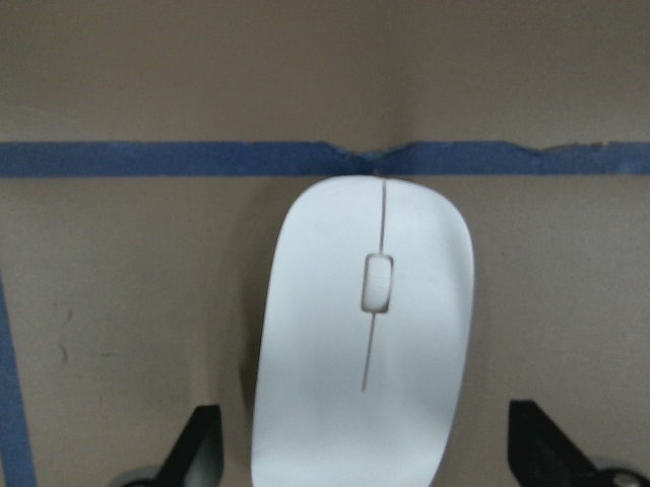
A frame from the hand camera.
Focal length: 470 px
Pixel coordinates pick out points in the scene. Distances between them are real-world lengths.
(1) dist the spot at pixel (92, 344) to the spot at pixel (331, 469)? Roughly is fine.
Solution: 8 centimeters.
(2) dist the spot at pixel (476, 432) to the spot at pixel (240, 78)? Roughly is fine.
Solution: 14 centimeters.
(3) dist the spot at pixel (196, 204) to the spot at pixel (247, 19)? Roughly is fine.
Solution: 5 centimeters.
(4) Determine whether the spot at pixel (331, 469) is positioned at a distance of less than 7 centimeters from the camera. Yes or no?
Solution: No.
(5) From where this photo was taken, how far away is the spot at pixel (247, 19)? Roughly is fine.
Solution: 13 centimeters.
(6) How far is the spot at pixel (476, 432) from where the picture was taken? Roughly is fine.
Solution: 17 centimeters.
